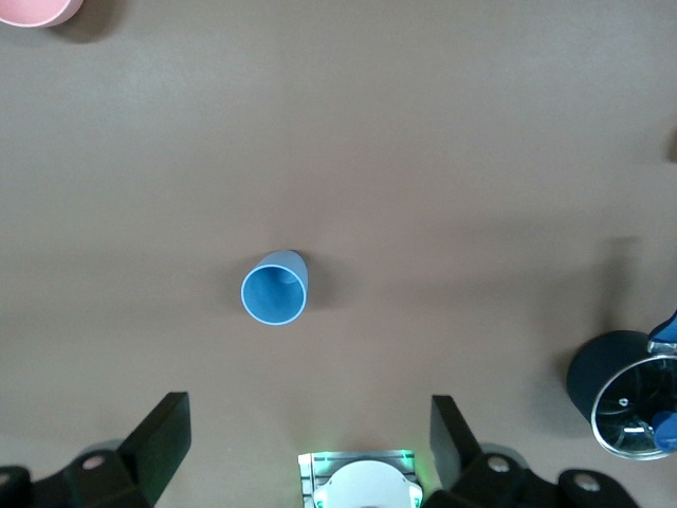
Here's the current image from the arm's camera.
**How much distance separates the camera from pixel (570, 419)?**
I'd say 67.0 cm.

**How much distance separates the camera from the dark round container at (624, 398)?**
I'd say 58.3 cm.

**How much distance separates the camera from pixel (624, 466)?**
I'd say 69.8 cm.

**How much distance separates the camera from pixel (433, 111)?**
I'd say 52.7 cm.

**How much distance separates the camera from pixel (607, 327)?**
I'd say 61.8 cm.

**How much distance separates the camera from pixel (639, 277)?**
I'd say 59.3 cm.

